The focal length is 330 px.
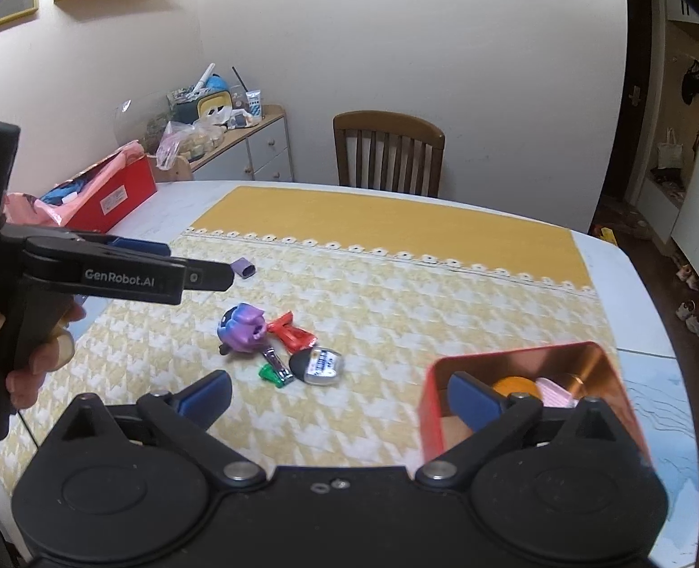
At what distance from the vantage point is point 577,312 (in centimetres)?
36.5

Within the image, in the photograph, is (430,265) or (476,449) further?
(430,265)

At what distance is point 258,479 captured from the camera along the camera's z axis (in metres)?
0.052

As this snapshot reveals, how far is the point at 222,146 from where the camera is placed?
87.9 centimetres

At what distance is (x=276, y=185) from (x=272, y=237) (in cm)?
20.6

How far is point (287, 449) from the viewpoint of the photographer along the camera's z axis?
0.862 feet

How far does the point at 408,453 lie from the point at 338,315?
0.586 feet

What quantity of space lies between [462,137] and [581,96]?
50.0 centimetres

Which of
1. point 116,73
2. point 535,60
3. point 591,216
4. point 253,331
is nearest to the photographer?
point 253,331

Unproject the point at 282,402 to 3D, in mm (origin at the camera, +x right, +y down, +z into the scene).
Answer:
(-63, 112, 299)

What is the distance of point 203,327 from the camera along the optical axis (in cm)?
37.6

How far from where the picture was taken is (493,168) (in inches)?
44.19

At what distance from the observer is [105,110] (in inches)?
27.53

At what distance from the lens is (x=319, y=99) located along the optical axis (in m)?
1.133

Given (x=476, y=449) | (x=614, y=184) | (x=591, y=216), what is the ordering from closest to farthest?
(x=476, y=449)
(x=591, y=216)
(x=614, y=184)

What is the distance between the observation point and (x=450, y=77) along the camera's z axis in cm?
95.7

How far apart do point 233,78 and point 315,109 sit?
0.378 m

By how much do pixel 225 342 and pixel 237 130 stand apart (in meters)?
0.942

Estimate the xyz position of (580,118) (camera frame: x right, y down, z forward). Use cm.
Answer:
(83.0, -60.0, 88.0)

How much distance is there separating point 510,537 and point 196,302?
0.438m

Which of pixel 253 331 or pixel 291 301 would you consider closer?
pixel 253 331

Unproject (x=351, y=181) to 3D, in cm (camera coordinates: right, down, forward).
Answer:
(0.7, -41.9, 131.9)
